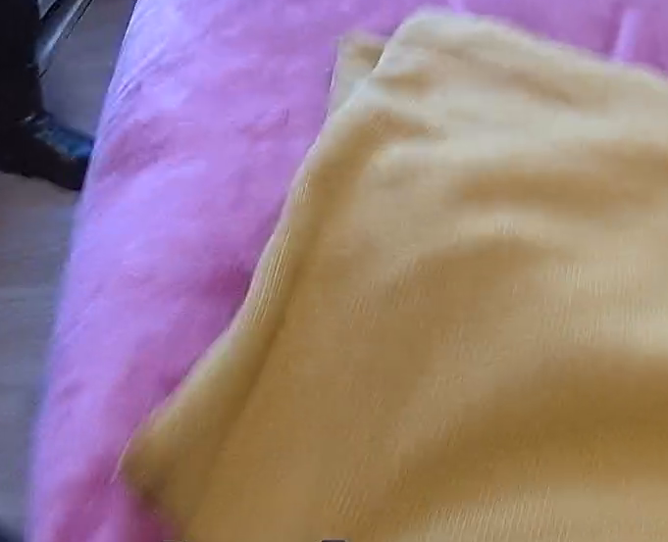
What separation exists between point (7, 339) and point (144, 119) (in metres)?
0.578

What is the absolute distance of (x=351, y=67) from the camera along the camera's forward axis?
0.208 metres

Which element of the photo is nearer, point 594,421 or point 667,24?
point 594,421

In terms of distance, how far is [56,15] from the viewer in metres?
1.270

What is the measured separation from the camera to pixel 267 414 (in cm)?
11.8

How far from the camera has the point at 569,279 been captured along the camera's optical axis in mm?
134

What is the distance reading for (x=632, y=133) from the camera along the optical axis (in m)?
0.173

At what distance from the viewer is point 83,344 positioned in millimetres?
142

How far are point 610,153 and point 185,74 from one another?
15.7cm

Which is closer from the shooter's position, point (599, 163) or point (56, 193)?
point (599, 163)

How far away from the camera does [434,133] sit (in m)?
0.167

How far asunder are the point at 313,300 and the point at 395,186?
0.039 meters

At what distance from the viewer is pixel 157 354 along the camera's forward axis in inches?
5.26

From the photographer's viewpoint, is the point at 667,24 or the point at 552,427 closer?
the point at 552,427

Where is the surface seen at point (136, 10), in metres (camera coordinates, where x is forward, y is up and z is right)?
(0.303, 0.150, -0.101)

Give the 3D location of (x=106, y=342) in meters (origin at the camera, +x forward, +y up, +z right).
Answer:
(0.140, -0.016, -0.055)

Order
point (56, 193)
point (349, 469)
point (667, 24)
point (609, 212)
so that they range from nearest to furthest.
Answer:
point (349, 469) < point (609, 212) < point (667, 24) < point (56, 193)

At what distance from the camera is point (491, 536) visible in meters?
0.104

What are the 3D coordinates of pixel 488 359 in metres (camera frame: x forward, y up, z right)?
(0.122, -0.017, 0.032)

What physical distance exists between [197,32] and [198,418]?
0.659 feet

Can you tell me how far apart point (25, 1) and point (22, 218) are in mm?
353

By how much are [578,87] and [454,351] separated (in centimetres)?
12.2

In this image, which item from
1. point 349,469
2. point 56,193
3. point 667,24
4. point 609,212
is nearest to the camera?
point 349,469
